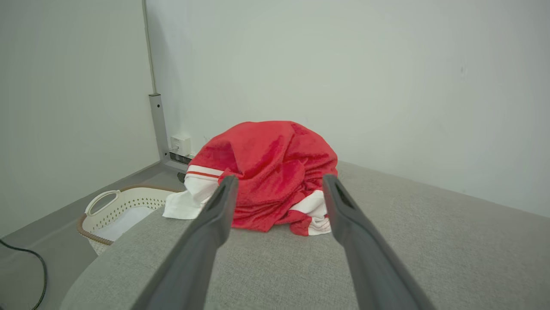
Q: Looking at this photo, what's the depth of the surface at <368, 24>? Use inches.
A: 23.1 in
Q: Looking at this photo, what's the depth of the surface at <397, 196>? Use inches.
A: 14.0 in
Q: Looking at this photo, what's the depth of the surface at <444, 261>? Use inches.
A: 9.5 in
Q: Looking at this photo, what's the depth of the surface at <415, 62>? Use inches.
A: 22.7 in
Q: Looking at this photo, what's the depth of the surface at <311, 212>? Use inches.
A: 11.0 in
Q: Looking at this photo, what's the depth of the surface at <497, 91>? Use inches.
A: 20.7 in
